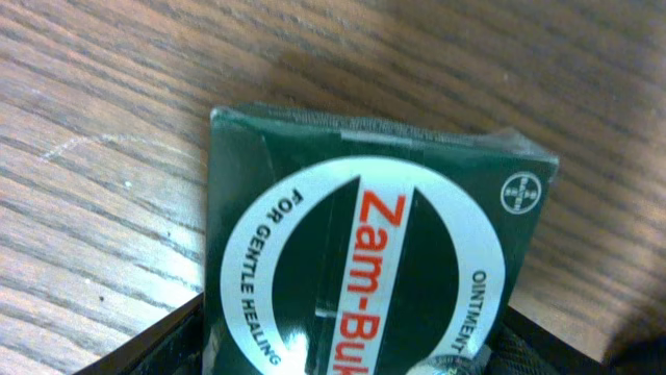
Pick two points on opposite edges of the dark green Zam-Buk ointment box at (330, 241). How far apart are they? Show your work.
Actual span ≈ 6.0 cm
Edge pixels: (207, 238), (527, 248)
Apparent span = √((527 - 207)² + (248 - 238)²) = 320 px
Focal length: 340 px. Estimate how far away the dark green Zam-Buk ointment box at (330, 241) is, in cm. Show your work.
Depth = focal length · actual span / apparent span = 340 · 6.0 / 320 = 6.4 cm
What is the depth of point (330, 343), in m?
0.067
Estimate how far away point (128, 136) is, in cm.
8.6
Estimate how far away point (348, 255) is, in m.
0.062
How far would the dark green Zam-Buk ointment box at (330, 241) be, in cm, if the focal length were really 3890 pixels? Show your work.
Depth = focal length · actual span / apparent span = 3890 · 6.0 / 320 = 72.9 cm
